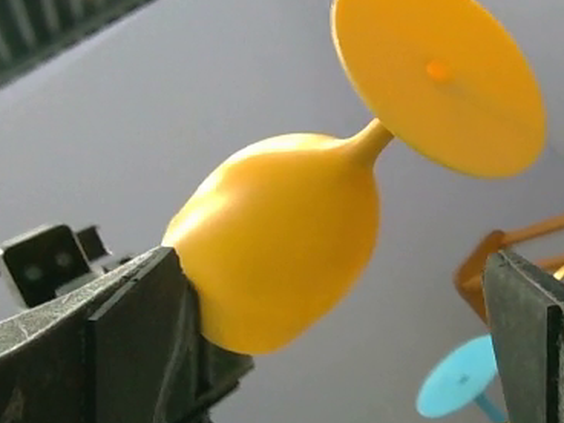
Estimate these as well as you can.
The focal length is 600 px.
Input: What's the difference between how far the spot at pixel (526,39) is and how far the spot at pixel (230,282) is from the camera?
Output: Looks like 0.628m.
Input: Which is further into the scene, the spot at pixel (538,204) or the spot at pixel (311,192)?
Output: My answer is the spot at pixel (538,204).
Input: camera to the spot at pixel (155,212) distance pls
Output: Somewhere near 0.879m.
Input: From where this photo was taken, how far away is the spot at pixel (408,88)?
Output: I'd estimate 0.162m.
